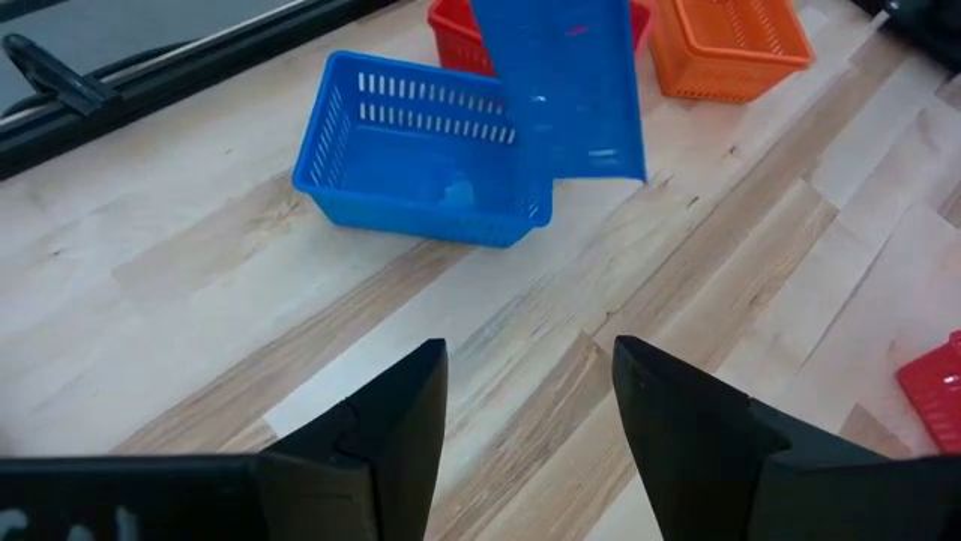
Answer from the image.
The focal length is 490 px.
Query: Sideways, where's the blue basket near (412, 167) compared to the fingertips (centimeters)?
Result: 6.4 left
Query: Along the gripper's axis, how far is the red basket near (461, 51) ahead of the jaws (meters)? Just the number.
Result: 0.307
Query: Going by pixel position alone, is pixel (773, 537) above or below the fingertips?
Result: below
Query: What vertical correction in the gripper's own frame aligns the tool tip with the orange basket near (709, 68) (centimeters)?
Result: 8.1 up
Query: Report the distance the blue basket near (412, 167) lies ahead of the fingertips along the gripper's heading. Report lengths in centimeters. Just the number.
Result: 26.5
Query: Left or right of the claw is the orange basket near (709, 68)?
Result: right
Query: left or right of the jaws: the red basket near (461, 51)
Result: left
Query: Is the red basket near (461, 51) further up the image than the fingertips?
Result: yes
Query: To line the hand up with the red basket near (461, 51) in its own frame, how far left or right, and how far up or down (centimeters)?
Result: 2.9 left / 9.0 up
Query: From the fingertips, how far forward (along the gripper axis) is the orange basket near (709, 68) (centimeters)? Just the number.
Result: 35.1
